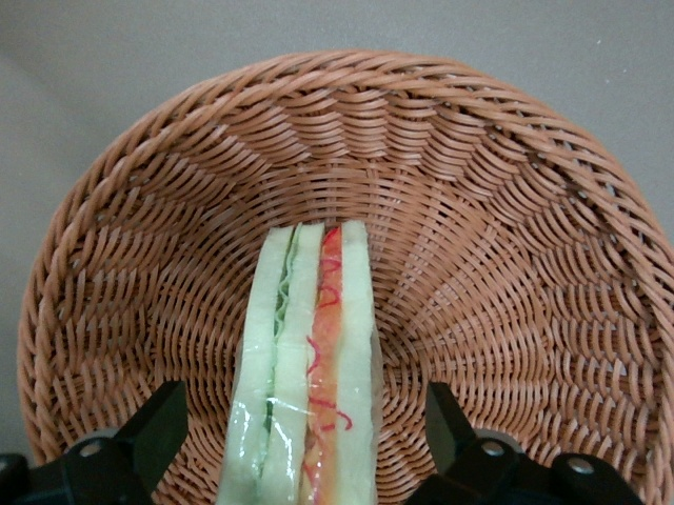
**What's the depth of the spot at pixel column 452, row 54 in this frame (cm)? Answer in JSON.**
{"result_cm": 19.9}

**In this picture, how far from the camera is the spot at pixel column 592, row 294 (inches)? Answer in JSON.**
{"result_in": 7.3}

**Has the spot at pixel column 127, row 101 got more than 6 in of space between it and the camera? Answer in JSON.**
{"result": true}

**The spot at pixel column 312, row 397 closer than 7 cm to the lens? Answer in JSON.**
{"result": false}

